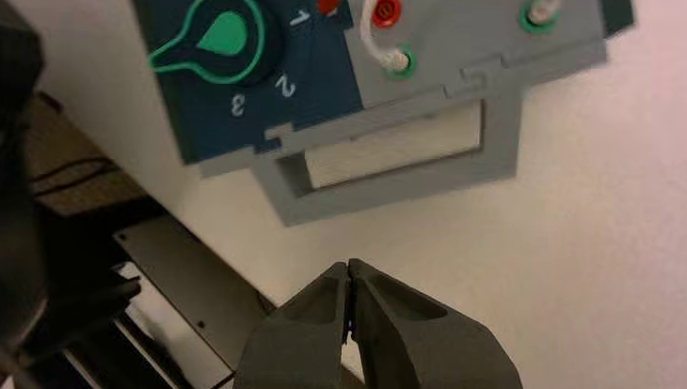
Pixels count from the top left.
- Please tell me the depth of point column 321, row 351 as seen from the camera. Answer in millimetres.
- 75 mm.
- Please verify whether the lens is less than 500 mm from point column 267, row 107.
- Yes.
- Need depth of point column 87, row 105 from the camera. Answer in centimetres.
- 34.1 cm.
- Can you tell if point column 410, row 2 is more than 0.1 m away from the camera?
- Yes.
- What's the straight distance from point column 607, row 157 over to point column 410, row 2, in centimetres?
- 15.8 cm.
